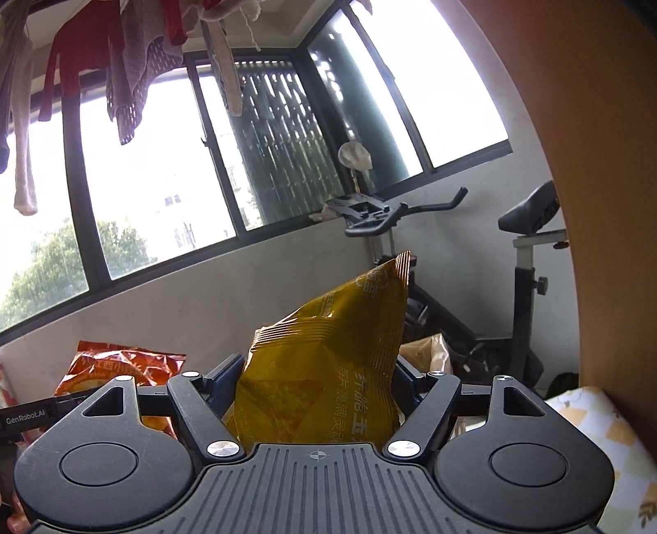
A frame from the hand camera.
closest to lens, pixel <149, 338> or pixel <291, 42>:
pixel <149, 338>
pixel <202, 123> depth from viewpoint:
1.425 m
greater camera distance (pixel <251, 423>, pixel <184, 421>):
pixel <251, 423>
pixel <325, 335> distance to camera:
0.106 m
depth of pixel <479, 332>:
1.253 m
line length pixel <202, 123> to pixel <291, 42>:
0.927 m
